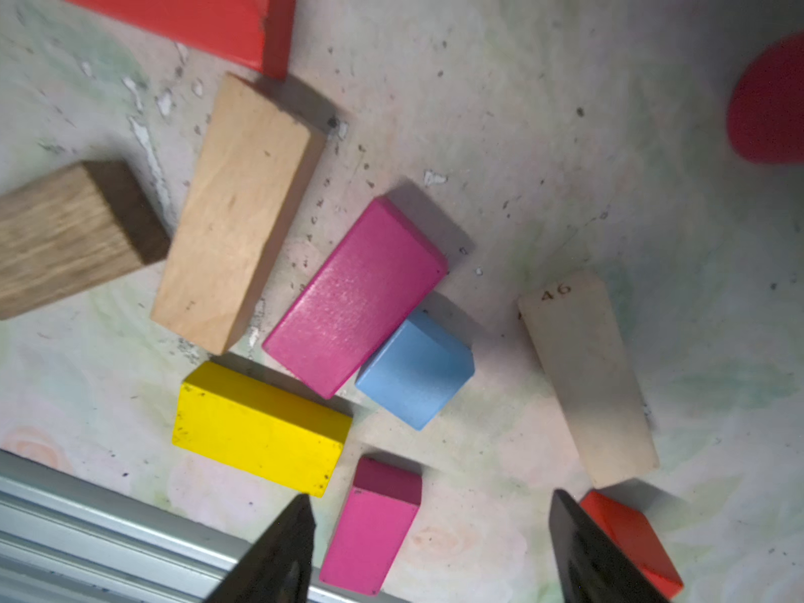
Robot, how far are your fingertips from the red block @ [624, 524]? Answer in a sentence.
Right now, the red block @ [624, 524] is 3.8 inches from the gripper tips.
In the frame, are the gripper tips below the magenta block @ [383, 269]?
Yes.
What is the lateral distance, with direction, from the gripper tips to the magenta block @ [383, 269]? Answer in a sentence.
To line the gripper up with the magenta block @ [383, 269], it needs to move 0.5 inches to the left.
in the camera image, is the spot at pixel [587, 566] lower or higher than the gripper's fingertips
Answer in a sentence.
In the camera image, the spot at pixel [587, 566] appears lower than the gripper's fingertips.
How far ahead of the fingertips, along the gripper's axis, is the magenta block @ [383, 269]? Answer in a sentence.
Measured along the approach axis, the fingertips are short of the magenta block @ [383, 269] by 1.2 inches.
